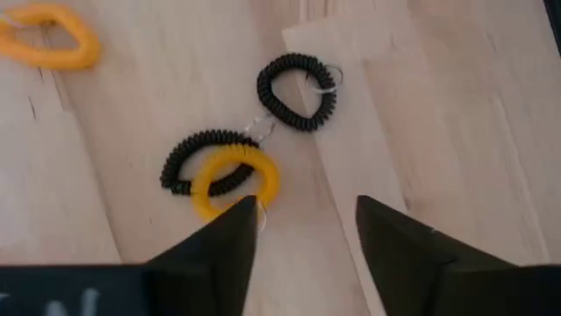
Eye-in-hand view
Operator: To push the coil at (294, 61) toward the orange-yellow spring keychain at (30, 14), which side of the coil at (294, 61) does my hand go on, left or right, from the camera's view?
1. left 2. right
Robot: 2.
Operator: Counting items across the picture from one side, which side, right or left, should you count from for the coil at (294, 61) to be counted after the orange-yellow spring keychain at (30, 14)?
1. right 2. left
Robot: 2.
